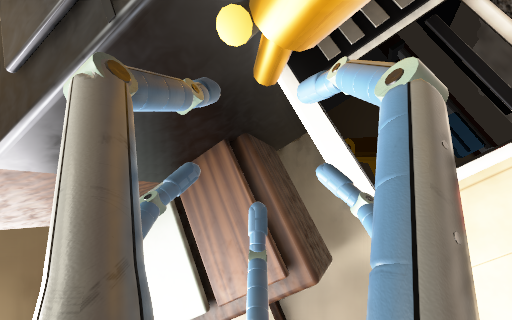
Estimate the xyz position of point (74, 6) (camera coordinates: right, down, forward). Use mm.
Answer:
(-354, -300, 477)

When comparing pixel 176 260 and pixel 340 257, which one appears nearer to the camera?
pixel 176 260

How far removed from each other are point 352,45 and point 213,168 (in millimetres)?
614

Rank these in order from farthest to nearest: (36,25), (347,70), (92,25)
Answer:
(36,25)
(92,25)
(347,70)

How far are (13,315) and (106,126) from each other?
5.838 ft

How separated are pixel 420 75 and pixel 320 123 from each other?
0.470 m

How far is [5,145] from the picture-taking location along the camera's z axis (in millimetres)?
531

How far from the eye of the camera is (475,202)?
2.180 ft

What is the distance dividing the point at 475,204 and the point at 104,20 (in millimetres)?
964

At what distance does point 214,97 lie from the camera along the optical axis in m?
0.140

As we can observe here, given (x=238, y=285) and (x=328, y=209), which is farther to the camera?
(x=328, y=209)

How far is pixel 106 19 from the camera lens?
42.2 cm

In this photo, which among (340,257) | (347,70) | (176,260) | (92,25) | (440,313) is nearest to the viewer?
(440,313)

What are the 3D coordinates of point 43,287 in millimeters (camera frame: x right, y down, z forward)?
(-32, 19, 37)

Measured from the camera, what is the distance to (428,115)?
56 mm

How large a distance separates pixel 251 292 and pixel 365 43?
1.715 feet

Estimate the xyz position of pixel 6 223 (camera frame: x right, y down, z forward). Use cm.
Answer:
(-81.0, 20.6, 79.2)

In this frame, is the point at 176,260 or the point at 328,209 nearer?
the point at 176,260

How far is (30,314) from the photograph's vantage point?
1236mm

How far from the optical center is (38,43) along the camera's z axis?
494 mm

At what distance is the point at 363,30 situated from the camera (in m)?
0.498

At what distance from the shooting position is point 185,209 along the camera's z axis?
0.948 metres

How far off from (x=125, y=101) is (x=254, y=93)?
710 millimetres
